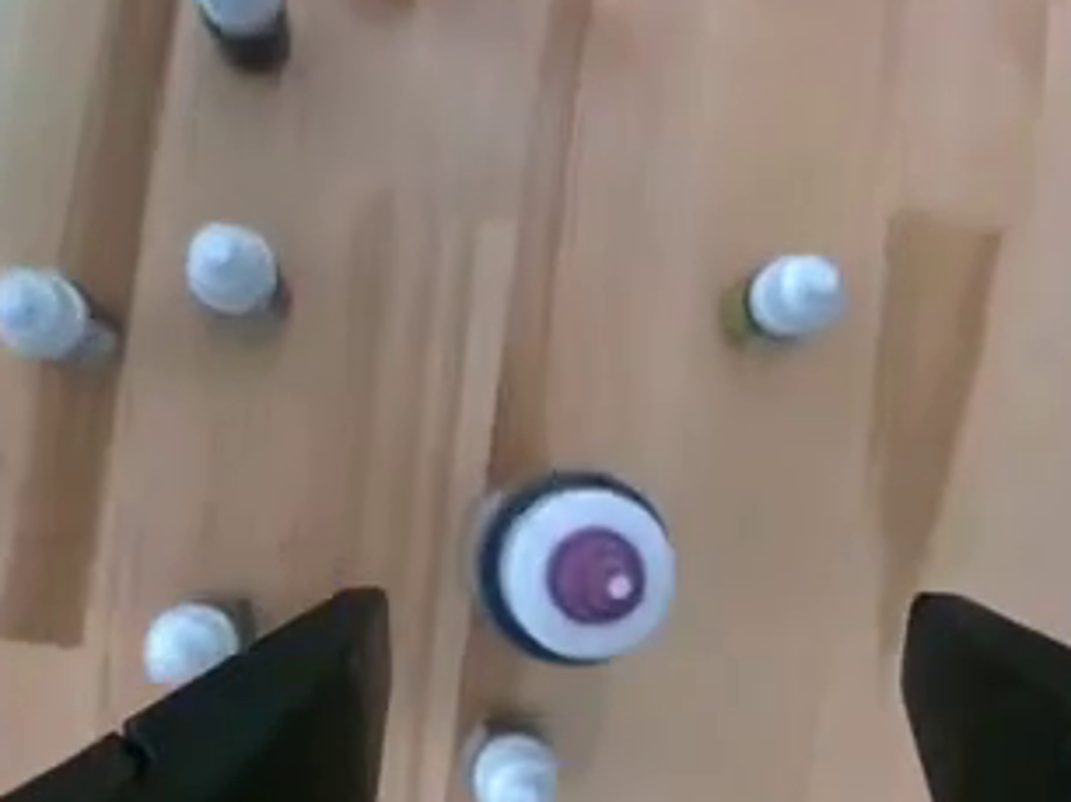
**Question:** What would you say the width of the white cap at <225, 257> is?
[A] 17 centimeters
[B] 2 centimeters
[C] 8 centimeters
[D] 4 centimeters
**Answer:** [B] 2 centimeters

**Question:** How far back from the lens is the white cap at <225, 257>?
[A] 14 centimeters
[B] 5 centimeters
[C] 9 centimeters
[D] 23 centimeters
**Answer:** [D] 23 centimeters

